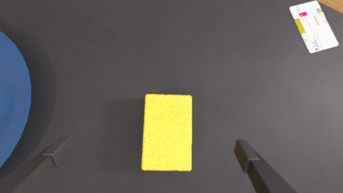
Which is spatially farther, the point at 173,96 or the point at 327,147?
the point at 327,147

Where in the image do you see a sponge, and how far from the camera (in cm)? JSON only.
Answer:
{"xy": [167, 133], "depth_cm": 17.5}

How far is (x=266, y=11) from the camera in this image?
9.80 inches

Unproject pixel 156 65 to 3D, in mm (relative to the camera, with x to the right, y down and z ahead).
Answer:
(-23, -47, 226)

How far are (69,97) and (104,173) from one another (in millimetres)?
117

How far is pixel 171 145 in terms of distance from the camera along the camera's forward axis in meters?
0.17

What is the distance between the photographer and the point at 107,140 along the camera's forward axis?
8.08 inches

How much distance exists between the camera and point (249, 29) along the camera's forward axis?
0.795ft

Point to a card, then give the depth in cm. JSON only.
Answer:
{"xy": [313, 27], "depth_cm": 24.7}

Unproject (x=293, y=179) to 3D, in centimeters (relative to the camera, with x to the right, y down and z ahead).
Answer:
(17.1, 11.7, 20.6)

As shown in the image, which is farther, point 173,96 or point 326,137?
point 326,137

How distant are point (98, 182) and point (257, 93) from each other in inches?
10.17

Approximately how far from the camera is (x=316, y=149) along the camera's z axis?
215 mm

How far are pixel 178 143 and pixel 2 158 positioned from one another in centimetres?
21.1

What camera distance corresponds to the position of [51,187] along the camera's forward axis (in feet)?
0.63

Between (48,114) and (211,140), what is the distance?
0.762 feet

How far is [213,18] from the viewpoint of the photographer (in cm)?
24.3

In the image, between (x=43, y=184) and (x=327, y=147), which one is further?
(x=327, y=147)

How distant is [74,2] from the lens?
0.779ft
